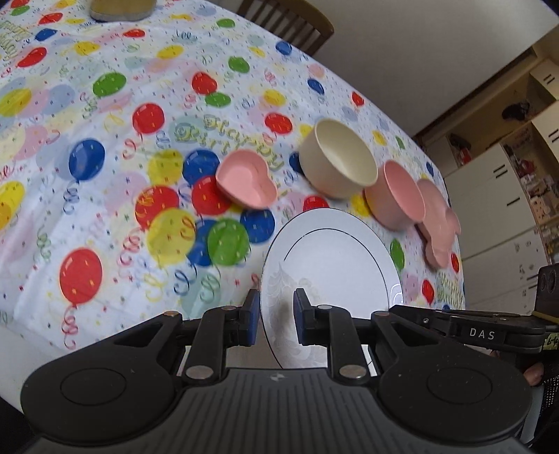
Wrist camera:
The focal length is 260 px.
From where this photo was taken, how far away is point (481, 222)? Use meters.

1.788 m

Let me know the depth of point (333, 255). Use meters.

0.203 m

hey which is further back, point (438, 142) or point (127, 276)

Point (438, 142)

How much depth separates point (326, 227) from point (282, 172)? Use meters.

0.125 m

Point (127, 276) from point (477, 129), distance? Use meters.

3.510 m

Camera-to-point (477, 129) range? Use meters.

2.257 m

